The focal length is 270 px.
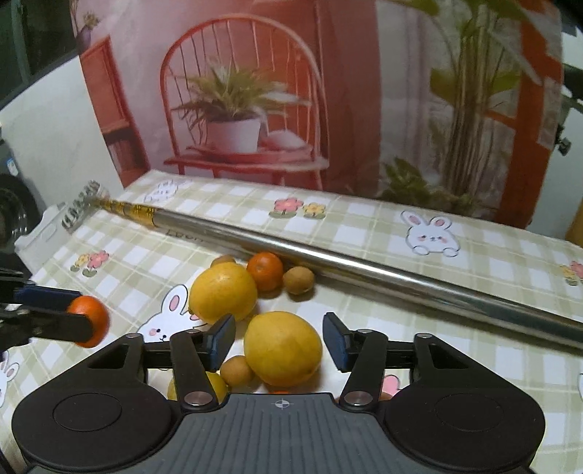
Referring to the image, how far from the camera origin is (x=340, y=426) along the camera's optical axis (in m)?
0.049

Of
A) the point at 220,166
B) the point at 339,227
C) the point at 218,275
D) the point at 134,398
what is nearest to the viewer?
the point at 134,398

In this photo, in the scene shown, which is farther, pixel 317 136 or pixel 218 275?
pixel 317 136

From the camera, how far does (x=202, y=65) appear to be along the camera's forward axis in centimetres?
48.6

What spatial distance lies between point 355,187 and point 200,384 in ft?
1.935

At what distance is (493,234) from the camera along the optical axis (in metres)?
0.293

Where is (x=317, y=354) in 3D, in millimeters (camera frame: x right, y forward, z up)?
(26, 184, -70)

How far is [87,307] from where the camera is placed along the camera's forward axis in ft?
0.482

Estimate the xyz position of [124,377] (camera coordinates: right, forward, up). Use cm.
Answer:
(-4.2, 6.0, -3.3)

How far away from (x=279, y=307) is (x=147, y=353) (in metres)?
0.184

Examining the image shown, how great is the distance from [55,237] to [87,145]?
474mm

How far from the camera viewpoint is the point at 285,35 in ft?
1.293

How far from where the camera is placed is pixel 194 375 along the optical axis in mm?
69

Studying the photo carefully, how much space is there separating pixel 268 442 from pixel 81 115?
146.7 cm

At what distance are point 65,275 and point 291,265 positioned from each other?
0.369 metres

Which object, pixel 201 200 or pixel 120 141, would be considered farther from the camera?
pixel 120 141

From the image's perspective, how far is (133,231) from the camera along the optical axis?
0.399 m

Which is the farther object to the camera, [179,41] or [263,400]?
[179,41]

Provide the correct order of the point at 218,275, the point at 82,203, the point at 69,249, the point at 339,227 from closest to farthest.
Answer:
the point at 218,275 < the point at 339,227 < the point at 69,249 < the point at 82,203

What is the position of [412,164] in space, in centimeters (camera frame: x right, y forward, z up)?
(27.3, 49.4, 18.8)

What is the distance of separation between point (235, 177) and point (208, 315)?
522 millimetres

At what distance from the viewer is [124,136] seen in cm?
69.6

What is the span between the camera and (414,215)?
0.343 metres
